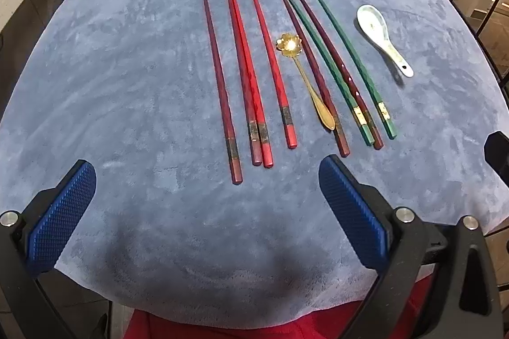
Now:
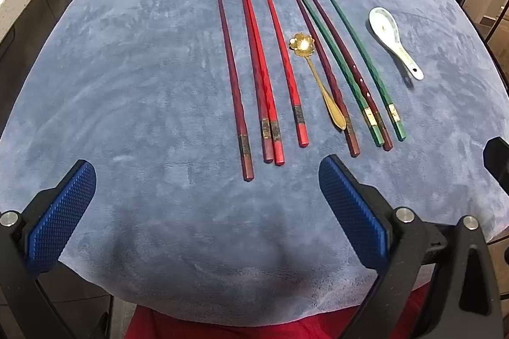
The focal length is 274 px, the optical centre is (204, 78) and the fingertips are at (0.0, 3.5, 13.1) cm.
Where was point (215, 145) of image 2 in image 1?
[203, 149]
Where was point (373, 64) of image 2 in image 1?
[362, 62]
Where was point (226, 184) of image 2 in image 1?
[215, 187]
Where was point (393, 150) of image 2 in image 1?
[384, 149]
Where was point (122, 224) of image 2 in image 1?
[114, 230]
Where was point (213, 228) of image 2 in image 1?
[203, 232]
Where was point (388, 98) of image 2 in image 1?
[377, 97]
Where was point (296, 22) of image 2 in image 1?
[283, 22]
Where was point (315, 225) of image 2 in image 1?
[306, 225]
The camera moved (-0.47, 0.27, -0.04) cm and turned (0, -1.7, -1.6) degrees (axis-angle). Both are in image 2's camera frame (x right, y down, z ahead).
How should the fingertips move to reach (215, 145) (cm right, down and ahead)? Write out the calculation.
Match in image 1: (203, 149)
Lens distortion: small
Corrected for the turn = (203, 149) rotated by (0, 1.7, 1.6) degrees = (209, 149)
Parallax in x = 209 - 215 = -6 px, too small to triangulate
Estimated depth ≈ 22.8 cm
Right of the camera = (x - centre x) · depth / focal length = (215 - 204) · 22.8 / 274 = 0.9 cm
Down from the camera = (y - centre y) · depth / focal length = (145 - 78) · 22.8 / 274 = 5.6 cm
Offset = (right, down, depth) - fingertips = (0.9, 5.6, 22.8) - (0.0, 3.5, 13.1) = (0.9, 2.1, 9.7) cm
Is that point where the fingertips would close? no
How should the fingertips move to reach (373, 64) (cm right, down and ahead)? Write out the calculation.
Match in image 1: (362, 62)
Lens distortion: too large to triangulate
Estimated depth ≈ 27.0 cm
Right of the camera ≈ 19.3 cm
Down from the camera ≈ -1.6 cm
Offset = (right, down, depth) - fingertips = (19.3, -1.6, 27.0) - (0.0, 3.5, 13.1) = (19.3, -5.1, 13.9) cm
Is that point where the fingertips would close? no
